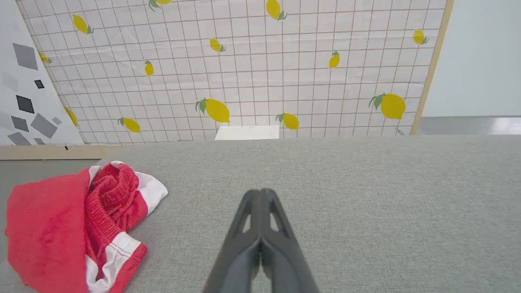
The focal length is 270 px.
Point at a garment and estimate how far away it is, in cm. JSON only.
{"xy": [75, 256], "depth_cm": 22.5}
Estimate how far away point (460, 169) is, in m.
0.329
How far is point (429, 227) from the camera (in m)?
0.258
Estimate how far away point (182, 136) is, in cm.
99.6
